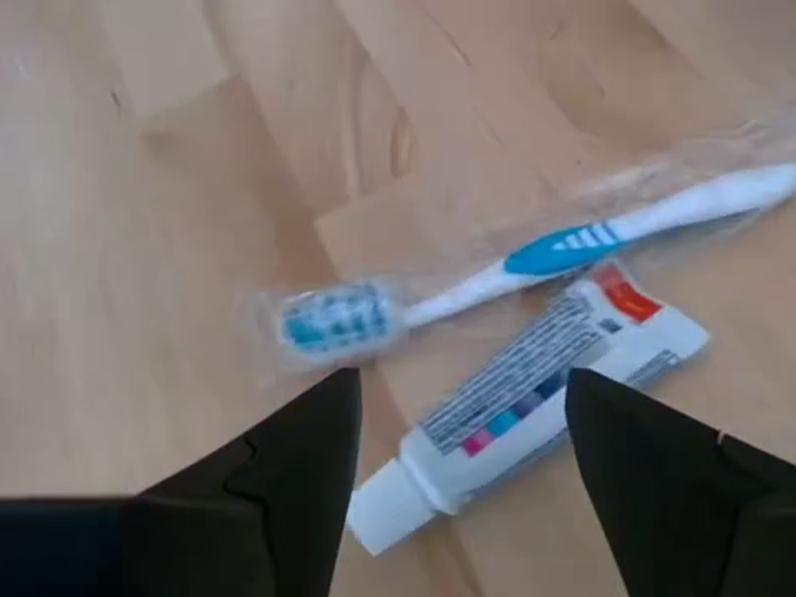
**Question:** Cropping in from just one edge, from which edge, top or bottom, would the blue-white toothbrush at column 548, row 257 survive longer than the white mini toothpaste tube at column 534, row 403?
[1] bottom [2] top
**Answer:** [1] bottom

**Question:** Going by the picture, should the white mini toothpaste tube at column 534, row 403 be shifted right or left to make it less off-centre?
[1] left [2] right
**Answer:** [1] left

